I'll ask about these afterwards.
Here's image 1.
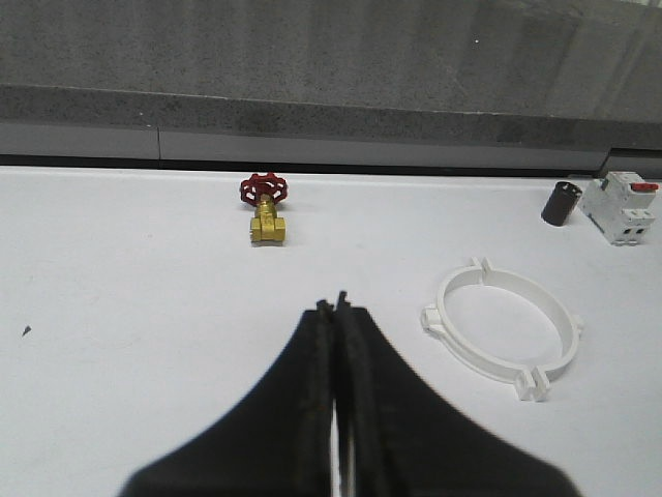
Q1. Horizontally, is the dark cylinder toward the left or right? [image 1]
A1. Right

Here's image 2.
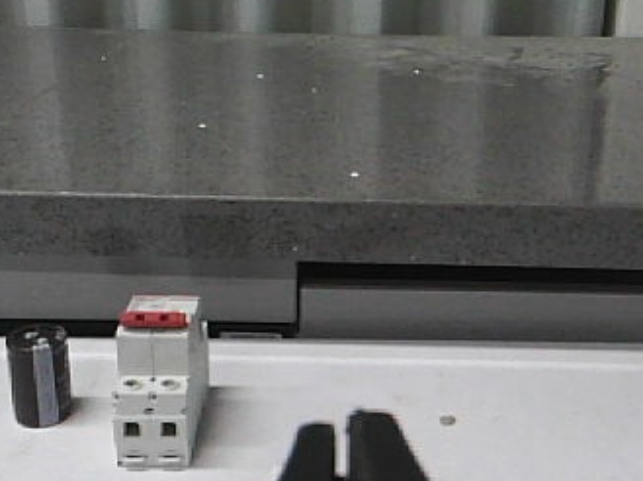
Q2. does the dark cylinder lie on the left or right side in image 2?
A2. Left

